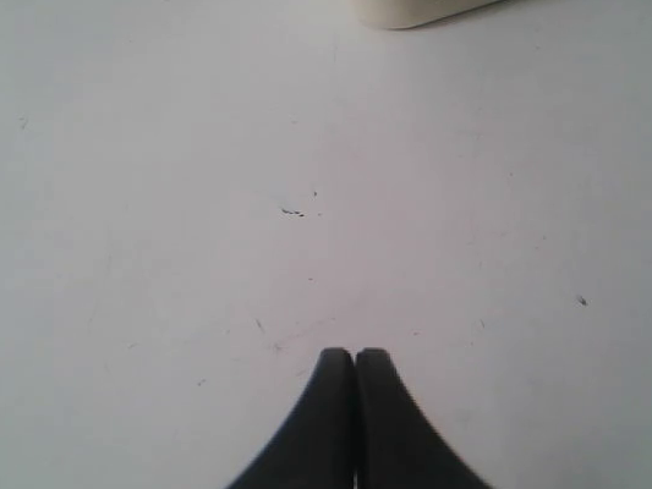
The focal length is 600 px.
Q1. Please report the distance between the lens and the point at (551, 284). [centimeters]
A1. approx. 25.2 cm

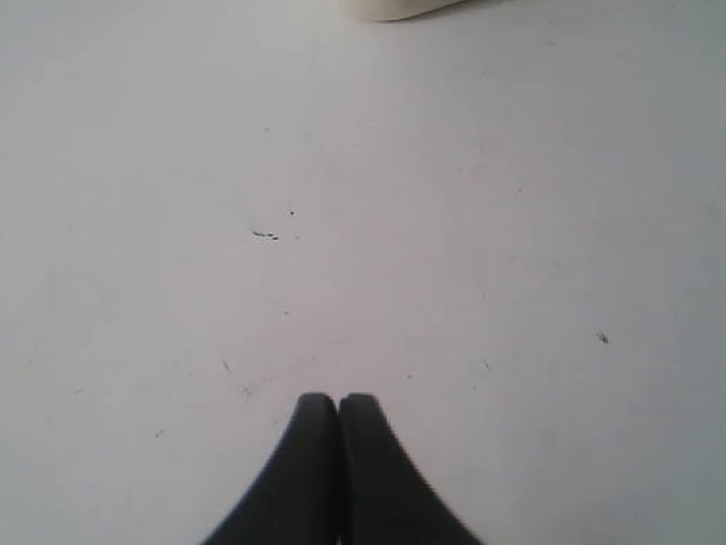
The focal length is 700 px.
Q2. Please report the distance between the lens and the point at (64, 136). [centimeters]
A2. approx. 40.8 cm

